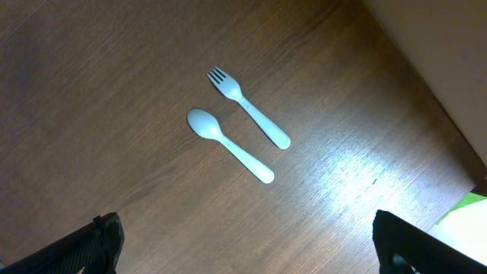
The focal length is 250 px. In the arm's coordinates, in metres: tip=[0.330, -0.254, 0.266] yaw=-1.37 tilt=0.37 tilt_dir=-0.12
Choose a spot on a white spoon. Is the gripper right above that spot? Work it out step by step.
White spoon: at (203, 122)
Going straight down, the gripper lands at: (219, 145)
Offset right in the picture ≈ -0.023 m
Offset up in the picture ≈ 0.034 m
Picture right, in the arm's axes = (cos(yaw), sin(yaw)) = (cos(-1.37), sin(-1.37)) = (0.199, -0.980)
Picture up, in the arm's axes = (-sin(yaw), cos(yaw)) = (0.980, 0.199)
Move = offset right * picture right + offset up * picture up = -0.023 * (0.199, -0.980) + 0.034 * (0.980, 0.199) = (0.029, 0.029) m
Goal = tip + move = (0.330, -0.254) + (0.029, 0.029) = (0.359, -0.225) m
Distance to move = sqrt(0.029^2 + 0.029^2) = 0.041 m
Lined up (within 0.02 m)? 0.041 >= 0.02, so no
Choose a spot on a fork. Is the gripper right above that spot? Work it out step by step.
Fork: at (222, 80)
Going straight down, the gripper lands at: (219, 145)
Offset right in the picture ≈ 0.005 m
Offset up in the picture ≈ 0.095 m
Picture right, in the arm's axes = (cos(yaw), sin(yaw)) = (cos(-1.37), sin(-1.37)) = (0.199, -0.980)
Picture up, in the arm's axes = (-sin(yaw), cos(yaw)) = (0.980, 0.199)
Move = offset right * picture right + offset up * picture up = 0.005 * (0.199, -0.980) + 0.095 * (0.980, 0.199) = (0.094, 0.014) m
Goal = tip + move = (0.330, -0.254) + (0.094, 0.014) = (0.424, -0.240) m
Distance to move = sqrt(0.094^2 + 0.014^2) = 0.095 m
Lined up (within 0.02 m)? 0.095 >= 0.02, so no
